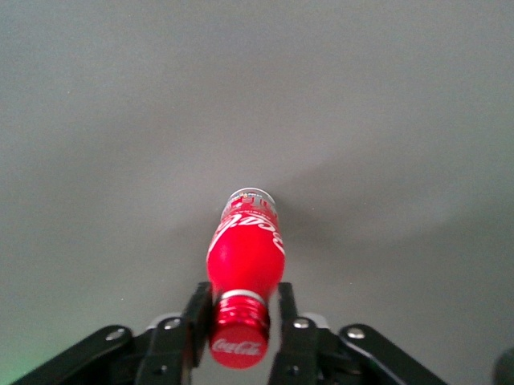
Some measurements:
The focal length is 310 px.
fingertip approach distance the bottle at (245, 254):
2 cm
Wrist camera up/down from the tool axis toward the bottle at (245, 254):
Up
